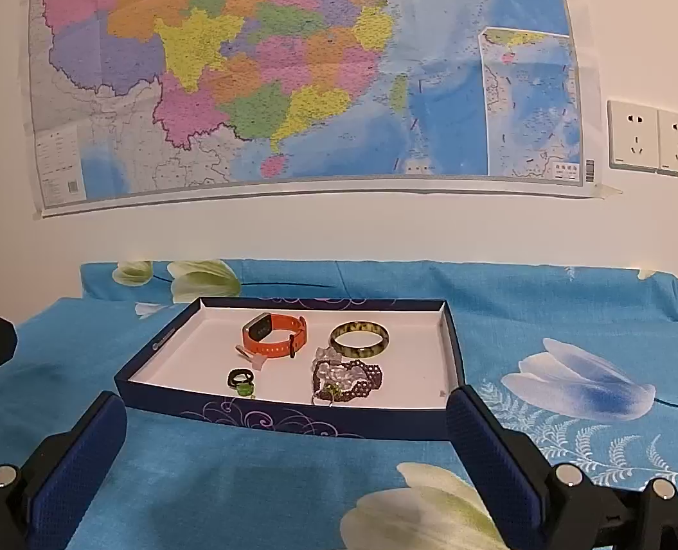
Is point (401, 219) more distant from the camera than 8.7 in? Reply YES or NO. YES
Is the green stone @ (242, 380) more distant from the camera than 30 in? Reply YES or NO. NO
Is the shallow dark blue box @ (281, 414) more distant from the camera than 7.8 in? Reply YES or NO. YES
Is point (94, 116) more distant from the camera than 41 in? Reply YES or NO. NO
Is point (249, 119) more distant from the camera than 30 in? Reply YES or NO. NO
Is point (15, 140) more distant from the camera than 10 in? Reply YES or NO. YES
